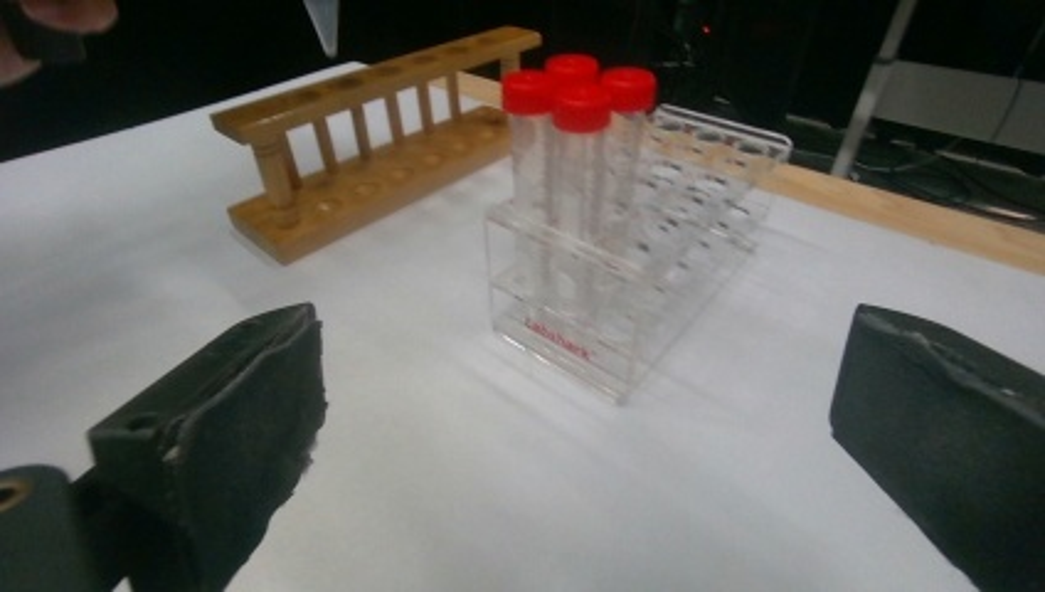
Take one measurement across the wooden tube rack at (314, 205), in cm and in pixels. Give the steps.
True size ≈ 9.0 cm
Opposite edges: (366, 66), (408, 203)
Apparent size = sqrt((408 - 366)^2 + (203 - 66)^2) = 143 px
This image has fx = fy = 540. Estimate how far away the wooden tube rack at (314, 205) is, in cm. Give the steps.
Depth = focal length * true size / apparent size = 540 * 9.0 / 143 = 34.0 cm
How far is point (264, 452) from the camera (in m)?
0.07
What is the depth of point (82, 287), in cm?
31.1
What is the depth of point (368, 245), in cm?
34.0
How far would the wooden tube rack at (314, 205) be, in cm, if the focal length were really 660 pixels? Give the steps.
Depth = focal length * true size / apparent size = 660 * 9.0 / 143 = 41.5 cm
